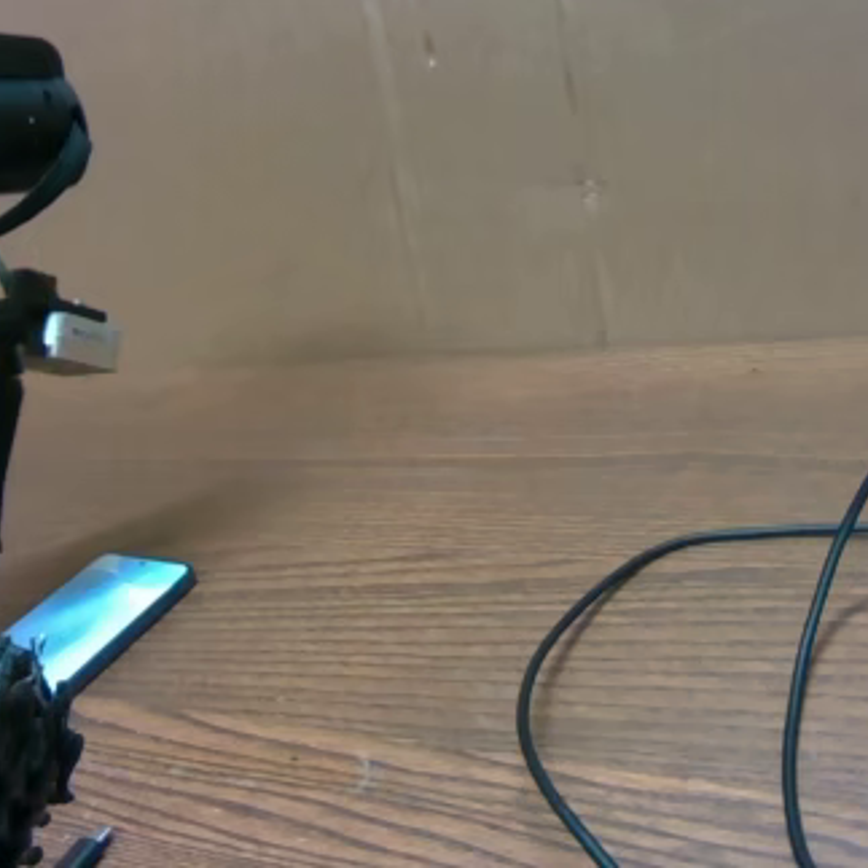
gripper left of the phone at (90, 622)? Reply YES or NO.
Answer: NO
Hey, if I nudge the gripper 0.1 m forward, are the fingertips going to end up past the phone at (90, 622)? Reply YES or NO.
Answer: NO
